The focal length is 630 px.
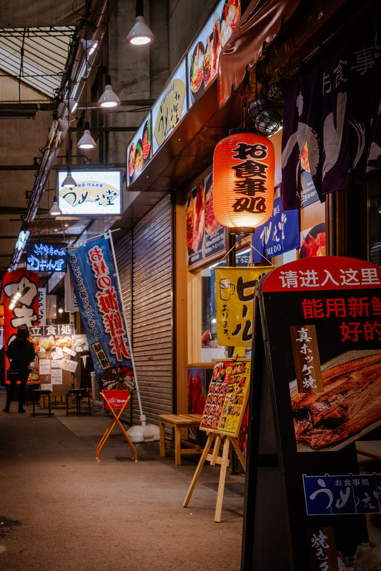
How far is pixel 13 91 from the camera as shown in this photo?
2094 centimetres

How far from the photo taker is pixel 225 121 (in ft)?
27.5

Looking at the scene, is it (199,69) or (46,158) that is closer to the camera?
(199,69)

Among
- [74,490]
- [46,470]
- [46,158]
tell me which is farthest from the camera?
[46,158]

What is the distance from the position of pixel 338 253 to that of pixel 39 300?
78.3 ft

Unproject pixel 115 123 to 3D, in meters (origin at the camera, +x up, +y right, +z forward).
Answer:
(4.24, -1.95, 16.56)

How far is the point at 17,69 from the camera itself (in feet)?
60.7

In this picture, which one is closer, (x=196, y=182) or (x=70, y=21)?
(x=70, y=21)

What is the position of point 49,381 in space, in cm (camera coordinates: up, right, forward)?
(-295, -432, 1944)

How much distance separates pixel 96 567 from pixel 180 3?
1133 centimetres

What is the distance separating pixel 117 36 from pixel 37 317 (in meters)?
10.7

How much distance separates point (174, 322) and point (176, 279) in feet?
2.61

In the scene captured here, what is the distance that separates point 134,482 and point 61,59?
39.9ft

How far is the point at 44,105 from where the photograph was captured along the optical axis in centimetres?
1520

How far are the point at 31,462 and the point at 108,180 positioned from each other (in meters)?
6.16

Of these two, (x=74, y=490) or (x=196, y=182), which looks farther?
(x=196, y=182)

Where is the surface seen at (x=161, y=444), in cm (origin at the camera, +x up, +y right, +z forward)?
(-260, -48, 1039)

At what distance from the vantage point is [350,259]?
3809 millimetres

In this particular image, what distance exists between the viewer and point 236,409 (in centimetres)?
624

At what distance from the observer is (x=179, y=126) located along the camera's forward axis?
850cm

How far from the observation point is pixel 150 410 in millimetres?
13609

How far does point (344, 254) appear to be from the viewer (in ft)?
19.6

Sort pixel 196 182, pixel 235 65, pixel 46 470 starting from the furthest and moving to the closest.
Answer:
pixel 196 182, pixel 46 470, pixel 235 65
